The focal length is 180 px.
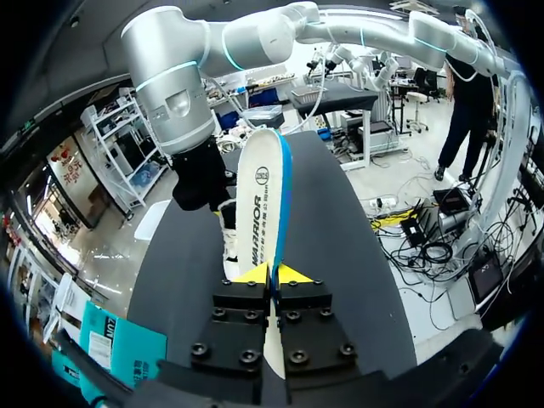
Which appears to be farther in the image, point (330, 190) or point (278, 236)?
point (330, 190)

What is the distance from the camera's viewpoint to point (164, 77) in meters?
0.159

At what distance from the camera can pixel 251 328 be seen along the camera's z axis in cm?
6.0

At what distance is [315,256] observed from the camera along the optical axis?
0.346 meters

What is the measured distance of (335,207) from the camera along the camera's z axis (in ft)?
1.385

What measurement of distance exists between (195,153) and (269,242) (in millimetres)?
211

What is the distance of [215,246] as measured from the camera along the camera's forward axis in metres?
0.442

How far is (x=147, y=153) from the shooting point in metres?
2.719

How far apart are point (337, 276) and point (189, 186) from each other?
311 millimetres

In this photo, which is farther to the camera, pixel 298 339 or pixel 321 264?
pixel 321 264

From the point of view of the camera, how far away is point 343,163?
1759 mm

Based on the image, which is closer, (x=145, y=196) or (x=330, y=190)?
(x=330, y=190)

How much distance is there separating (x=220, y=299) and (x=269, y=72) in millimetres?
4679

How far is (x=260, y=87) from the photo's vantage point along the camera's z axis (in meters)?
3.593

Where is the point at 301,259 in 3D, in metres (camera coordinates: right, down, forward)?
(0.056, 0.122, 0.351)

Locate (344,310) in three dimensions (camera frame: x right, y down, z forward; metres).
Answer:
(0.121, 0.189, 0.249)

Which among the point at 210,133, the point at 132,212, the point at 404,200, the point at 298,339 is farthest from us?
the point at 132,212

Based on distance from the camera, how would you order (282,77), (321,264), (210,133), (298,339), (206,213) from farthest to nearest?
(282,77), (206,213), (321,264), (210,133), (298,339)

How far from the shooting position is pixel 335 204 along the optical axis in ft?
1.412

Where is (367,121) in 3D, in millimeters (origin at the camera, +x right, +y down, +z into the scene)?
(828, -699, 1323)

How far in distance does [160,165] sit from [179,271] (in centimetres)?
341.8

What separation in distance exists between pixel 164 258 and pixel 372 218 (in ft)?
4.123

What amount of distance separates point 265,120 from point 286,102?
113.09 inches
